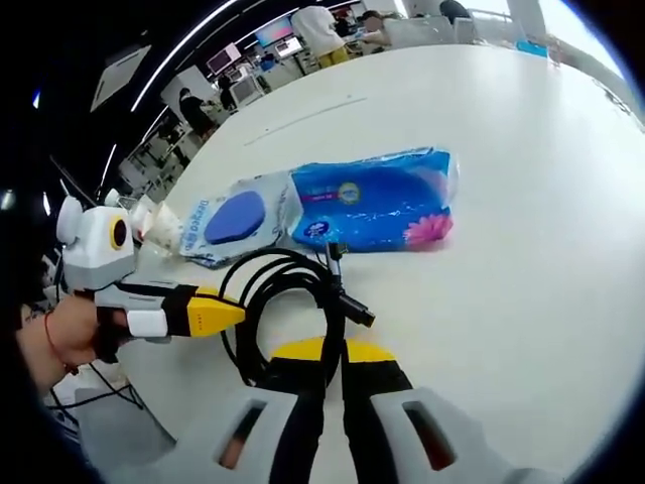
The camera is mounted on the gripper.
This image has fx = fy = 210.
What is the depth value of point (369, 256) (metres)? Answer in JSON. Answer: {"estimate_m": 0.161}
From the camera, how far is point (235, 323) (metres)? Answer in JSON. Answer: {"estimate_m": 0.144}
Is the gap between the camera and point (389, 298) smaller than 0.2m? Answer in JSON. Answer: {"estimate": true}
